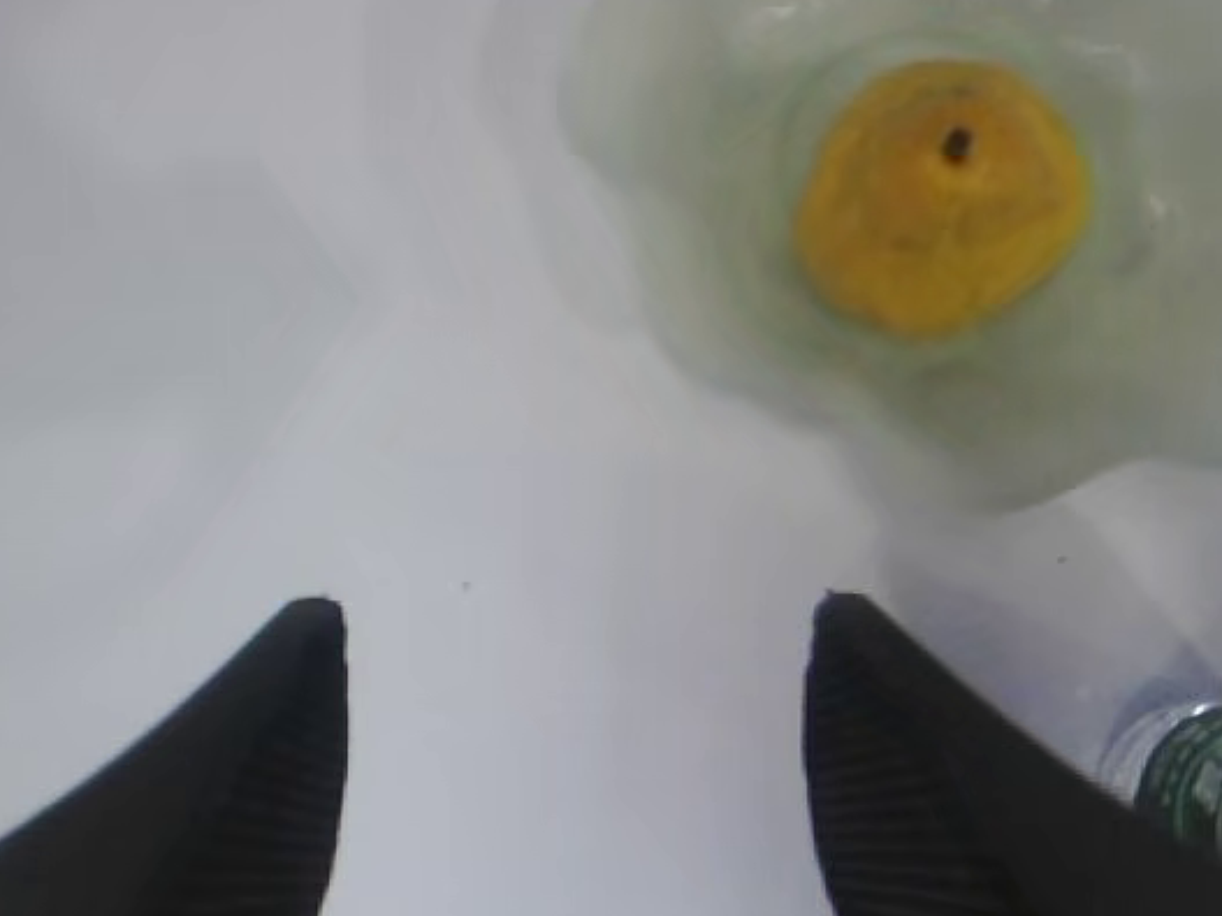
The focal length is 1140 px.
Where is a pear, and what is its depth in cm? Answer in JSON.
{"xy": [940, 195], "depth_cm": 25.6}
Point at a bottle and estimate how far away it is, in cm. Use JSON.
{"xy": [1218, 775], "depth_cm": 24.9}
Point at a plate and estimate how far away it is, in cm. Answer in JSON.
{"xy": [740, 355], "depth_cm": 32.9}
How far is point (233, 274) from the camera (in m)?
0.334
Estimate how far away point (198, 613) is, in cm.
31.2
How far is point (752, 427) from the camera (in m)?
0.325
